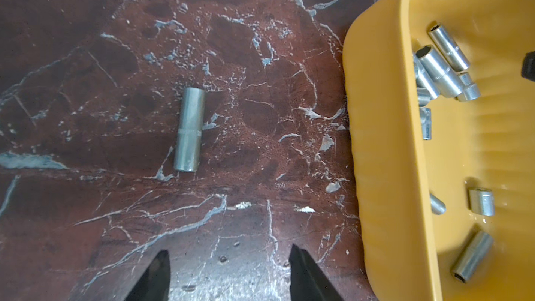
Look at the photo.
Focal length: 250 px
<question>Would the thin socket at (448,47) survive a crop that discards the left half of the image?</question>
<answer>Yes.</answer>
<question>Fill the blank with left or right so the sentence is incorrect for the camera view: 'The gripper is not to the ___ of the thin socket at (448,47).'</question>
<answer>Left.</answer>
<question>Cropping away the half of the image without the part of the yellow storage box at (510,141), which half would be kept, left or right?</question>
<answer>Right.</answer>
